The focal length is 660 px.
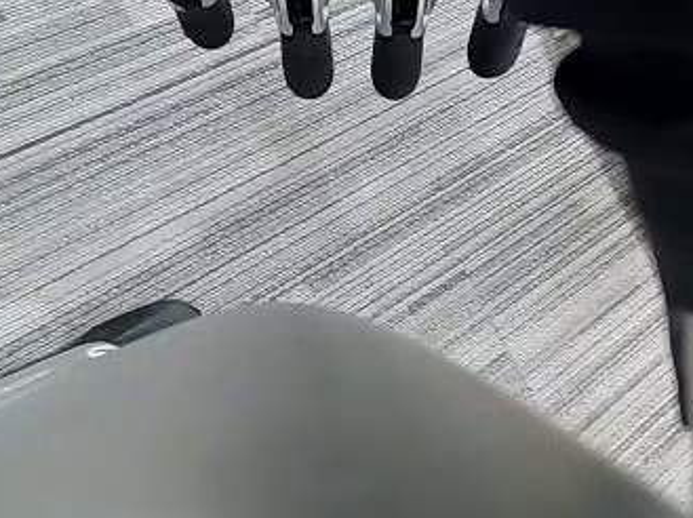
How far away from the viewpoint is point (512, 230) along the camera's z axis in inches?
26.15

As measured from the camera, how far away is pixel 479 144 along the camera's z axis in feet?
2.154

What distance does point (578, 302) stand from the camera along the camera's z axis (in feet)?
2.276

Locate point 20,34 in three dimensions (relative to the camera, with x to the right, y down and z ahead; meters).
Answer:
(-0.262, -0.181, 0.525)

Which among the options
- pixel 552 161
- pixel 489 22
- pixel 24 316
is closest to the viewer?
pixel 489 22

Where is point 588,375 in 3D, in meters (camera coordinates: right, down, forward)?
(0.254, 0.122, 0.692)

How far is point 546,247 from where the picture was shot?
2.235 ft

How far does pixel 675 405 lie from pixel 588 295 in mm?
169

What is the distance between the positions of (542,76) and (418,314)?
303 mm

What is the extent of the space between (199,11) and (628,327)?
0.678m

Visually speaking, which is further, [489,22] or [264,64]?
[264,64]

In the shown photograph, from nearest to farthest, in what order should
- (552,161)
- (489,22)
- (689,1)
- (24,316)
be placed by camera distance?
(689,1) → (489,22) → (24,316) → (552,161)

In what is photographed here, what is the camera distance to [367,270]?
0.601 meters

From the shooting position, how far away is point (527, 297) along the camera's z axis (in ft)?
2.186

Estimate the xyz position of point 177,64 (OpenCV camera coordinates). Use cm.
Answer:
(-14.6, -16.9, 56.0)

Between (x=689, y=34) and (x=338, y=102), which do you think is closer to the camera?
(x=689, y=34)

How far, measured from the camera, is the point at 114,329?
539 millimetres

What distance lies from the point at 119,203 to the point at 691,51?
53.6 centimetres

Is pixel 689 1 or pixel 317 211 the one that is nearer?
pixel 689 1

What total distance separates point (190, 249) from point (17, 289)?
0.433 ft

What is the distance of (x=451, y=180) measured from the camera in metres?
0.640

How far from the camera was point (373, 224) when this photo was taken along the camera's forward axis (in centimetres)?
60.6

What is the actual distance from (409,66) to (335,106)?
0.404 meters
